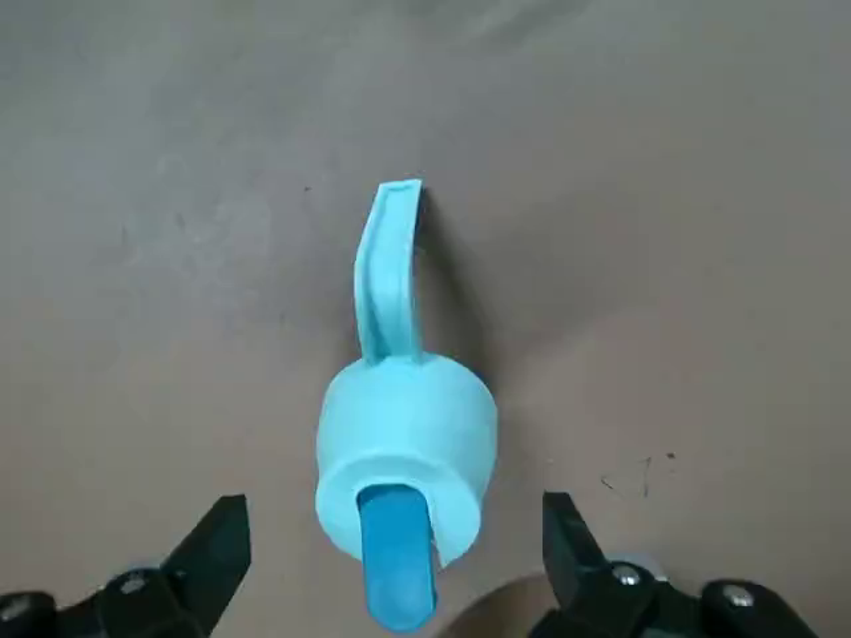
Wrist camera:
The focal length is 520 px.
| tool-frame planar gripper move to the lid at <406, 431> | Right by 0.1 in and up by 0.8 in. |
